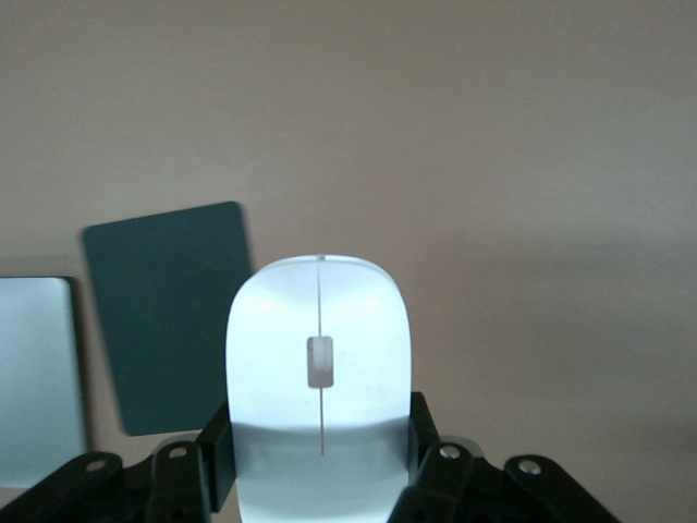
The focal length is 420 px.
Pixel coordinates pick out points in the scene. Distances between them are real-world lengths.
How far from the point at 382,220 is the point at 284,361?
0.257m

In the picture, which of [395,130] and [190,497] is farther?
[395,130]

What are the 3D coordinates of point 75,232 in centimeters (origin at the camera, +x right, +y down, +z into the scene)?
(-26.1, -3.2, 39.5)

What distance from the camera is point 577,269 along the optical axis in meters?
0.354

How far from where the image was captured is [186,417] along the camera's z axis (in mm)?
402

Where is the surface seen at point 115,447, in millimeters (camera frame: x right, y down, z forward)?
(-234, 179, 414)

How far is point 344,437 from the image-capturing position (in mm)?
126

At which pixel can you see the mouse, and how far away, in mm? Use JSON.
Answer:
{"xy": [318, 381], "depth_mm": 123}

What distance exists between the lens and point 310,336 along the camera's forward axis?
120 mm

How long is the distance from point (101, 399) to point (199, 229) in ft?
0.650

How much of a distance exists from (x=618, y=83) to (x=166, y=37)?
382 millimetres

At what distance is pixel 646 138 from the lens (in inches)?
13.31

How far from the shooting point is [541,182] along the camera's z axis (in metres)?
0.350

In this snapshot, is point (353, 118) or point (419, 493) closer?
point (419, 493)

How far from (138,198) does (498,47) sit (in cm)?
33.9

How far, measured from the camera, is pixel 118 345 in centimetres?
40.1

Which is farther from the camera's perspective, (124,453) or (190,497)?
(124,453)

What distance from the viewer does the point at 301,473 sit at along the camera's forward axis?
12.7 centimetres
